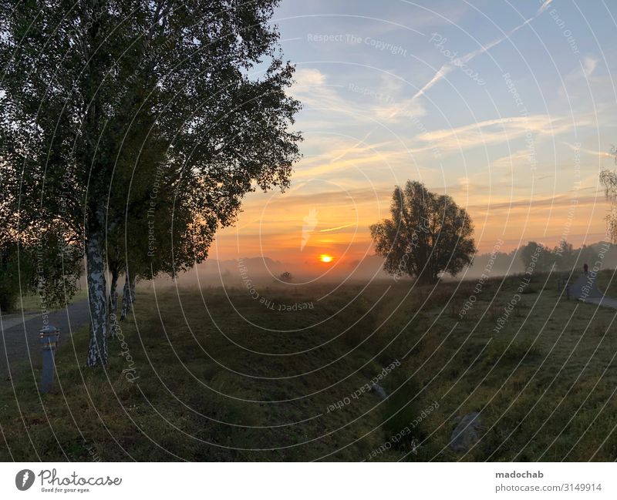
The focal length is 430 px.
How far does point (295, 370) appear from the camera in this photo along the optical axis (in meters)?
23.8

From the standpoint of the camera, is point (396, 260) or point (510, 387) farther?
point (396, 260)

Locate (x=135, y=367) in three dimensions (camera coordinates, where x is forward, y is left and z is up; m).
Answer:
(19.86, 7.94, -5.41)

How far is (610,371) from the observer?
17.4m

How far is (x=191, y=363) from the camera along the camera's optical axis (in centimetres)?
2178

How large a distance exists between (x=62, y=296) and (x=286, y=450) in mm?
11301

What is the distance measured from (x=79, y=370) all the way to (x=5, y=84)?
12040 millimetres

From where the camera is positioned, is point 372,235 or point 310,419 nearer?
point 310,419

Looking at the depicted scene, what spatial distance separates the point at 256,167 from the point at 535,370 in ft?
55.2

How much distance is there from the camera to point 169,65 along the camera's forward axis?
69.3 feet

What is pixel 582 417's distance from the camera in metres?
14.4

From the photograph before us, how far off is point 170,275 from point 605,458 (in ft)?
63.8

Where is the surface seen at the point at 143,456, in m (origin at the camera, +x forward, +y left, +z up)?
(12.29, 4.67, -5.87)

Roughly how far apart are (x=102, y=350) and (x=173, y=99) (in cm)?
1252

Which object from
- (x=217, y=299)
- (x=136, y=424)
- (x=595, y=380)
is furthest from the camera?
(x=217, y=299)

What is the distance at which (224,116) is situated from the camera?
22672mm

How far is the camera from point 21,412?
47.0 ft

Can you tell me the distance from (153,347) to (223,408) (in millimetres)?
10318

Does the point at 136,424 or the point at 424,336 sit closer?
the point at 136,424

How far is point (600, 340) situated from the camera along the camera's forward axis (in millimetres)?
21172

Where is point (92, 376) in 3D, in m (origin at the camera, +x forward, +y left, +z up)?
(17.84, 8.91, -5.21)

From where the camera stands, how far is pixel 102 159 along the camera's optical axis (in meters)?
17.8

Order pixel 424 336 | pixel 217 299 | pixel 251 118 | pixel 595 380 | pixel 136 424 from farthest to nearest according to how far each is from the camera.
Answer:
pixel 217 299, pixel 424 336, pixel 251 118, pixel 595 380, pixel 136 424
